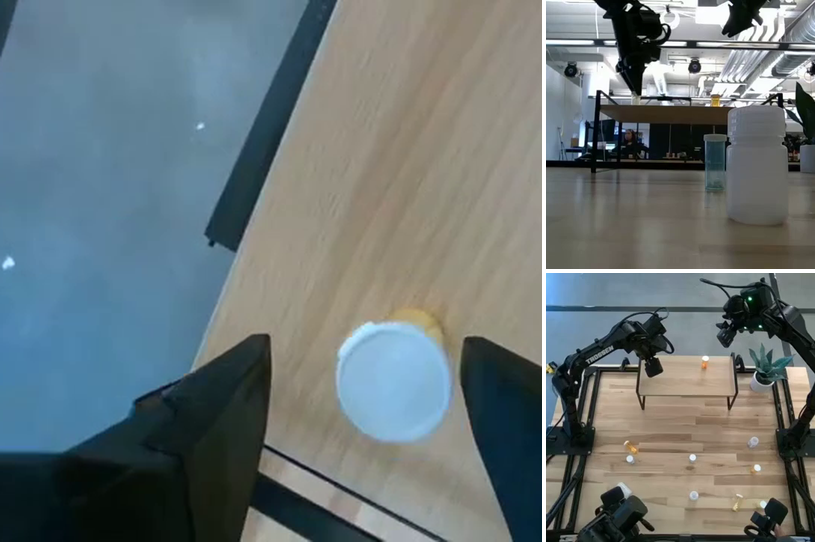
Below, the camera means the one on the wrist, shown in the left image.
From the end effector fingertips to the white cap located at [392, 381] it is 6 millimetres.
